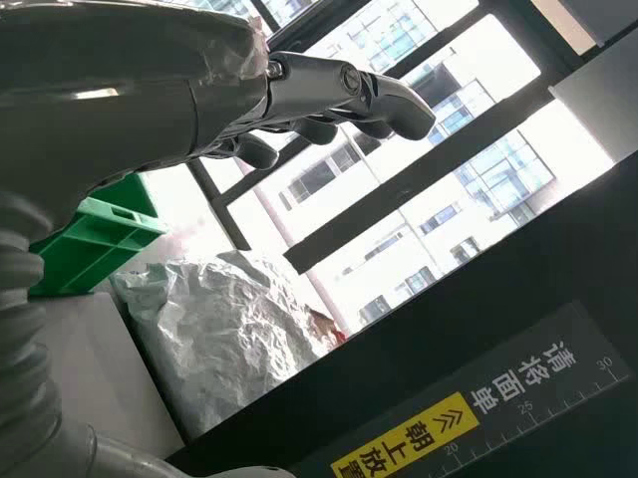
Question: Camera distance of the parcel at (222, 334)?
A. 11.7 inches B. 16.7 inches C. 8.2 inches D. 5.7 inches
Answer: B. 16.7 inches

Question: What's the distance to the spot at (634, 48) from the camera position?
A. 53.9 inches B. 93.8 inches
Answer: B. 93.8 inches

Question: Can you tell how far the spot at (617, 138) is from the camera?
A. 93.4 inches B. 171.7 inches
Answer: A. 93.4 inches

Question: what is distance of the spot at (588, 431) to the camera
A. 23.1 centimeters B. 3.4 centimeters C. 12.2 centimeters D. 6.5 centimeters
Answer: A. 23.1 centimeters

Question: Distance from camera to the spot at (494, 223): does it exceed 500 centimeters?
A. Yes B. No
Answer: B. No

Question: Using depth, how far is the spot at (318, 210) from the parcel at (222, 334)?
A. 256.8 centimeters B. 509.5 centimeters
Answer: A. 256.8 centimeters

